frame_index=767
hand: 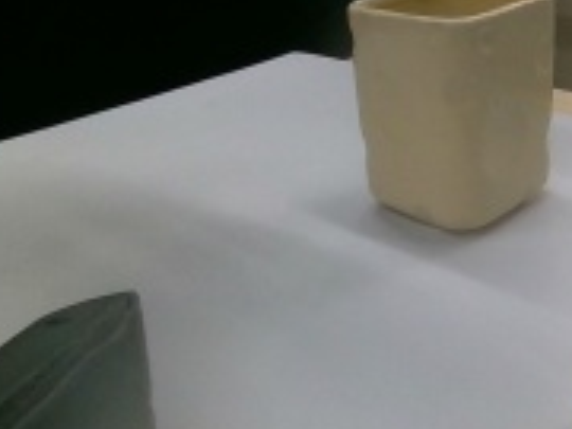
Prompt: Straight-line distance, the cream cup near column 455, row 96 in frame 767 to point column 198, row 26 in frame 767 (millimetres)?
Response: 756 millimetres

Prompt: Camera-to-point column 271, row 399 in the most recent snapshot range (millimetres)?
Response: 260 millimetres

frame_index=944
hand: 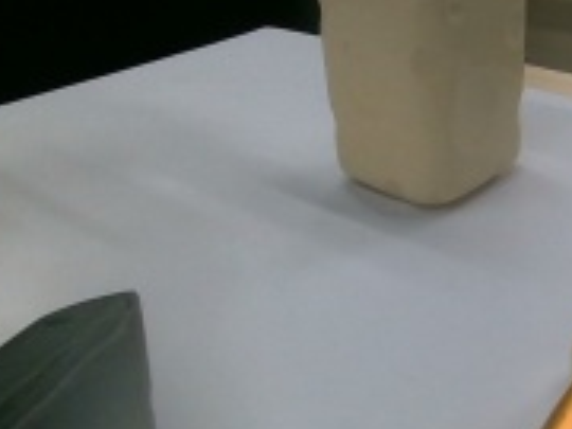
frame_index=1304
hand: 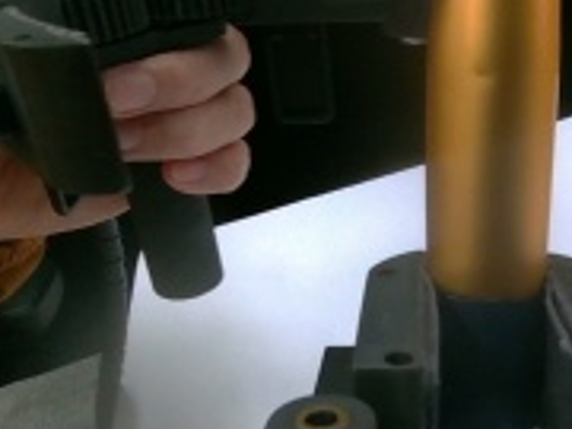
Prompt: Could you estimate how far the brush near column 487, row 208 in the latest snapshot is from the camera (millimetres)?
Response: 78 millimetres

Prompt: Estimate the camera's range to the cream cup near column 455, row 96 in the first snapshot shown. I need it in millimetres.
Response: 305 millimetres

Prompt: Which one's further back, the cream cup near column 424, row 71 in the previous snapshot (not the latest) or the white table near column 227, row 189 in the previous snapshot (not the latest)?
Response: the white table

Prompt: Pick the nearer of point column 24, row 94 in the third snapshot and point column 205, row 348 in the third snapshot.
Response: point column 24, row 94 in the third snapshot

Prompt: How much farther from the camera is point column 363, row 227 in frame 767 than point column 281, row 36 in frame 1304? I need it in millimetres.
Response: 169 millimetres

